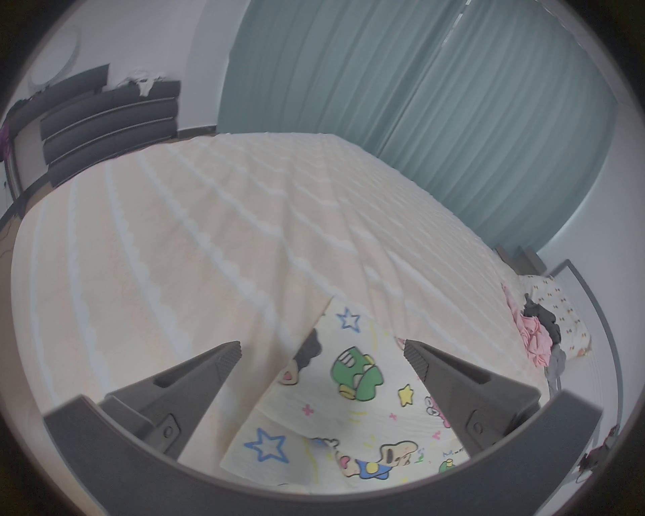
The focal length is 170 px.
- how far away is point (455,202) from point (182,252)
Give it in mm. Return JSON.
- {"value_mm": 1558}
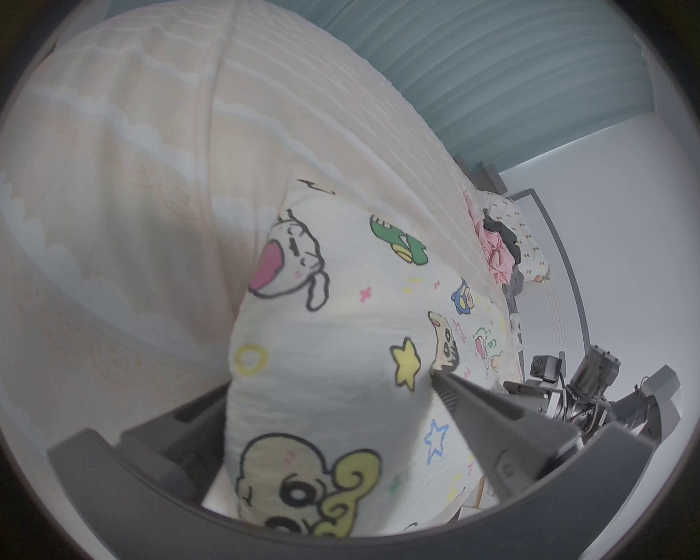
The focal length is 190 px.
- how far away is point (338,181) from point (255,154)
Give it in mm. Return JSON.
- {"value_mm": 66}
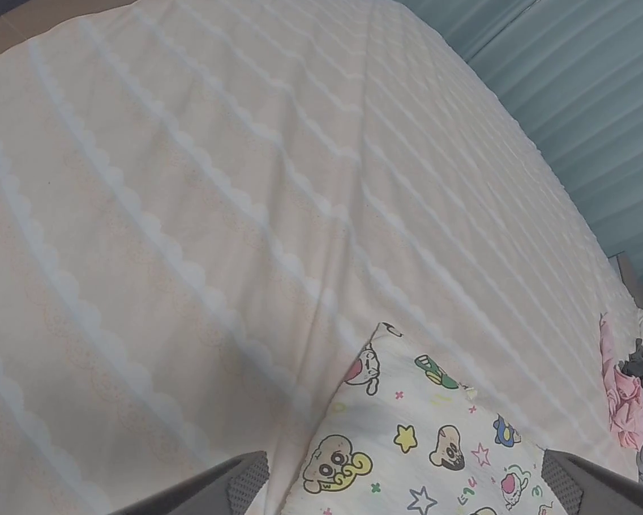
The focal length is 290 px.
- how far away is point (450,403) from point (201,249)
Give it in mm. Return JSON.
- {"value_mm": 250}
